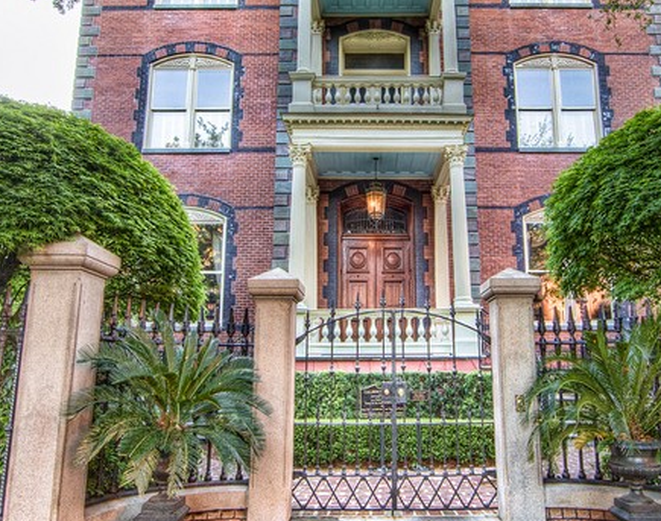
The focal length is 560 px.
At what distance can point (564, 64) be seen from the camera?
41.4ft

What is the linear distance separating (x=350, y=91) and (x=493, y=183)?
379 centimetres

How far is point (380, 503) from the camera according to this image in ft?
18.2

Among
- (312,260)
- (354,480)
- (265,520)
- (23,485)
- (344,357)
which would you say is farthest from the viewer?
(312,260)

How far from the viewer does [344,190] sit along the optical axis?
13174 millimetres

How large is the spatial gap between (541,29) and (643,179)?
31.5 feet

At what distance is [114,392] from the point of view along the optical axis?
4139mm

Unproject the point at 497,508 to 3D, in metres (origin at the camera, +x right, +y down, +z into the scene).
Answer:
(1.51, 2.18, 5.20)

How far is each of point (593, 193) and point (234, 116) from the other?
9.32 meters

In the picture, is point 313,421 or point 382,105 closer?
point 313,421

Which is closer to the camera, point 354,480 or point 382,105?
point 354,480

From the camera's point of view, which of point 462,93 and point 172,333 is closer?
point 172,333

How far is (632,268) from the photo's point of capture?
5.38m

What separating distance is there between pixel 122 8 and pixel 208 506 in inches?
482

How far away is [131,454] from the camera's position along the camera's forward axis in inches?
158

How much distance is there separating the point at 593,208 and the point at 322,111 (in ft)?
22.9

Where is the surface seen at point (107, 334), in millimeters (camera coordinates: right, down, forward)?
(-1706, 546, 4551)

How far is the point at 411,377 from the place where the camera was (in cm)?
829

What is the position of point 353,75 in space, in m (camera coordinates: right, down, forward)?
(0.57, -4.53, 13.22)

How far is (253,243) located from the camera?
12.4 metres

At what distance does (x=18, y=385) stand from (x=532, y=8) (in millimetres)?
13181

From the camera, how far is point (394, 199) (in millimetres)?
13294

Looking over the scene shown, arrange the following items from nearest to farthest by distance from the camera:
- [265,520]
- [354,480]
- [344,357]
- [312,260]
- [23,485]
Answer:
[23,485] → [265,520] → [354,480] → [344,357] → [312,260]
